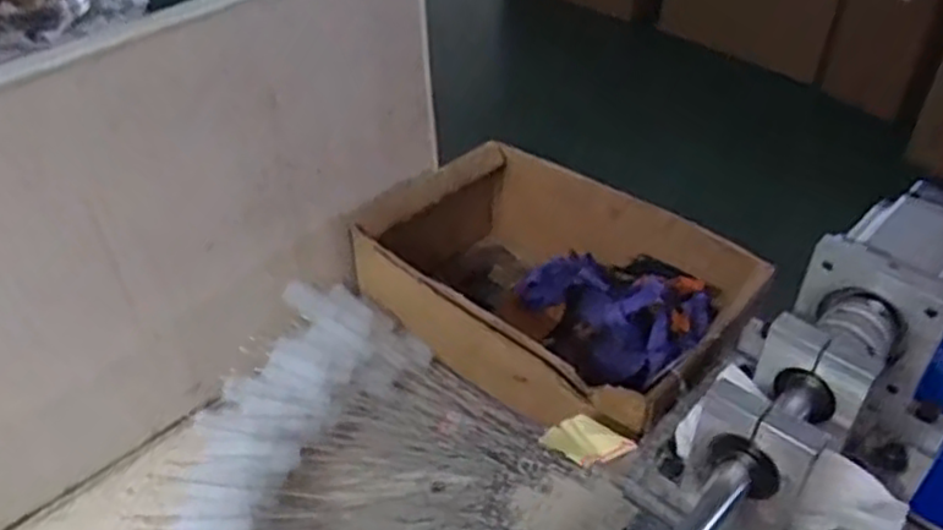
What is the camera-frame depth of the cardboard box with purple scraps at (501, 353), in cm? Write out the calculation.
Edges: (360, 207), (698, 378)
True size across the line of sight ~ 30.3 cm
Apparent size = sqrt((698 - 360)**2 + (378 - 207)**2) = 379 px
Focal length ~ 820 px
Depth = focal length * true size / apparent size = 820 * 30.3 / 379 = 65.6 cm
